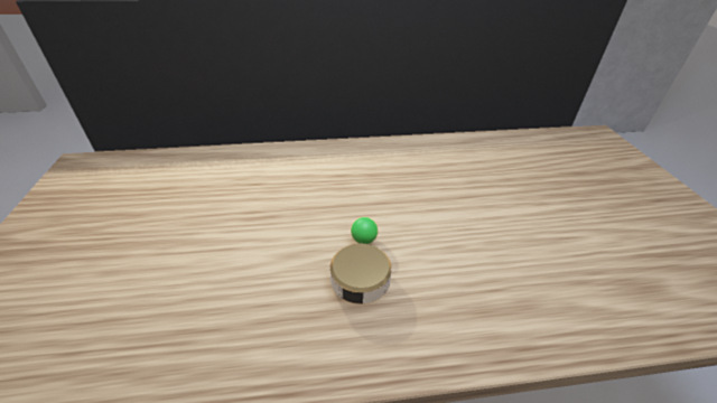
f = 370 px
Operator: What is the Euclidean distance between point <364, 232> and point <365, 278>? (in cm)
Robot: approx. 9 cm
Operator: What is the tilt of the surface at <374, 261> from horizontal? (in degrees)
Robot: approx. 0°
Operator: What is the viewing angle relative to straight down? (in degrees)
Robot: approx. 50°
